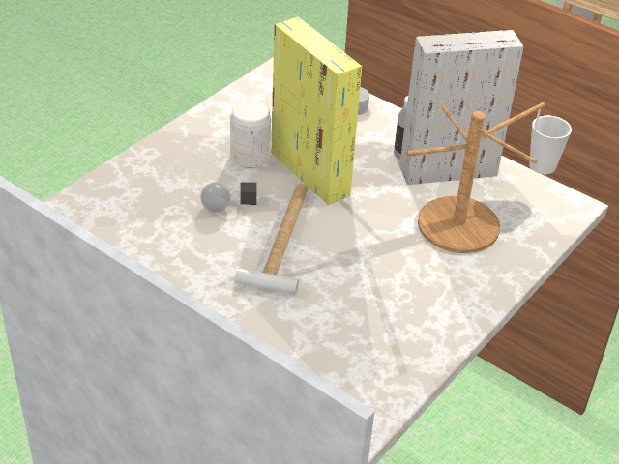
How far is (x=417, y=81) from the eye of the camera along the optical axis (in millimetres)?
2005

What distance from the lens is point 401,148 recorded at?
215.5cm

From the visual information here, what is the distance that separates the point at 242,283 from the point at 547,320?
114.6 centimetres

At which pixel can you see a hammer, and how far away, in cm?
(277, 251), 194.3 cm

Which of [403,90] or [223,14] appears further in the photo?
[223,14]

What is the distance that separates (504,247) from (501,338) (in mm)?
958

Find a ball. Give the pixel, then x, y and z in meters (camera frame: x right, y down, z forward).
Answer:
[215,196], at (-0.176, -0.066, 2.017)

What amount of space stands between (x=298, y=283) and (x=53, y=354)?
1.702 ft

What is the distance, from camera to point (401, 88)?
2.688 m

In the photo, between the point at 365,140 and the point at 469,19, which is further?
the point at 469,19

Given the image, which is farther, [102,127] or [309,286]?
[102,127]

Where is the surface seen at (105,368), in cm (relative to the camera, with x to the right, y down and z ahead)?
(-36.9, 24.8, 195.8)

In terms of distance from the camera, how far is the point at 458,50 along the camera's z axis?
6.411 feet

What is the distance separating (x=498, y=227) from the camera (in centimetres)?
203.7

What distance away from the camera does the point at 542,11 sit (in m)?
2.317

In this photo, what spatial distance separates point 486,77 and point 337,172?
0.328 metres

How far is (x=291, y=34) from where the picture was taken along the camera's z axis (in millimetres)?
1980

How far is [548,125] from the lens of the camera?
202.2 cm

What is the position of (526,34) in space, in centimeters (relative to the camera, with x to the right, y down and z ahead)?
(47.6, -43.4, 237.3)
